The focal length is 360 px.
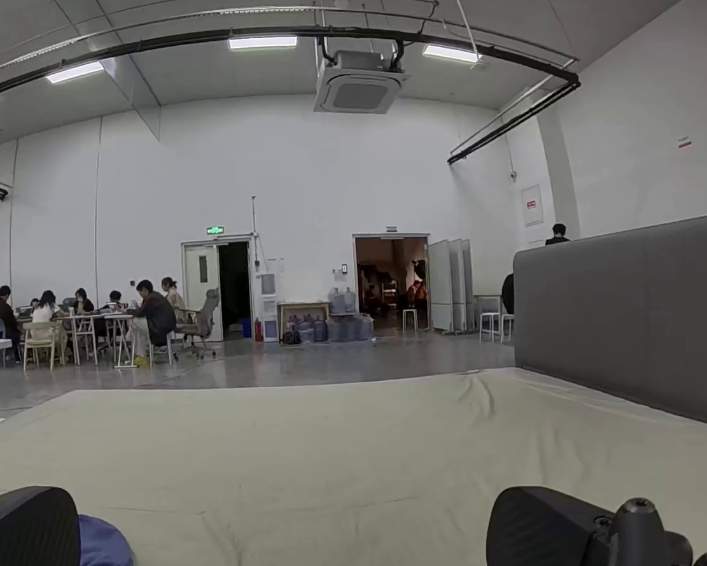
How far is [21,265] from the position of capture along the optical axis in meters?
5.734

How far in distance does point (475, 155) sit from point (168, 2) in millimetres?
7076

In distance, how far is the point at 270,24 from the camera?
189.30 inches

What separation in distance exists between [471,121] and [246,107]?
17.350 feet

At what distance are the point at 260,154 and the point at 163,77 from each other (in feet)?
8.489

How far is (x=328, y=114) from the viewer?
7486 mm

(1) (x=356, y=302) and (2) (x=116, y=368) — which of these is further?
(1) (x=356, y=302)

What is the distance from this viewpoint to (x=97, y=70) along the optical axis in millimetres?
4652

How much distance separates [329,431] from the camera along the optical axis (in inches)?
34.82

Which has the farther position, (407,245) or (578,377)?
(407,245)

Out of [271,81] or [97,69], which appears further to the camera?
[271,81]

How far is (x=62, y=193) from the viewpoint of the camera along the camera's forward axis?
19.887 ft

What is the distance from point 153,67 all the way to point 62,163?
127.55 inches

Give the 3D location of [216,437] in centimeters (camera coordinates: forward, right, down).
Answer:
(82.4, -34.3, 39.7)

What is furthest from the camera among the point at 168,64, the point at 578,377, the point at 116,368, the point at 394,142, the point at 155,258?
the point at 394,142

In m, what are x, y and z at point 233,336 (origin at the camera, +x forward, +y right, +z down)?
(7.189, -2.487, 1.109)

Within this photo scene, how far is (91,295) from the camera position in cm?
615.1

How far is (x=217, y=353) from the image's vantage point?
5.440 meters

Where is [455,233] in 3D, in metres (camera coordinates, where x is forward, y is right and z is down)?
(8.008, 2.319, -1.119)

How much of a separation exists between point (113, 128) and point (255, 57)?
3610 mm

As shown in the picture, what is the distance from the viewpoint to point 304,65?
6289 millimetres

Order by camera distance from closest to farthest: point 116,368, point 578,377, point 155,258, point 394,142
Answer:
point 578,377, point 116,368, point 155,258, point 394,142

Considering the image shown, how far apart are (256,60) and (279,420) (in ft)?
22.562
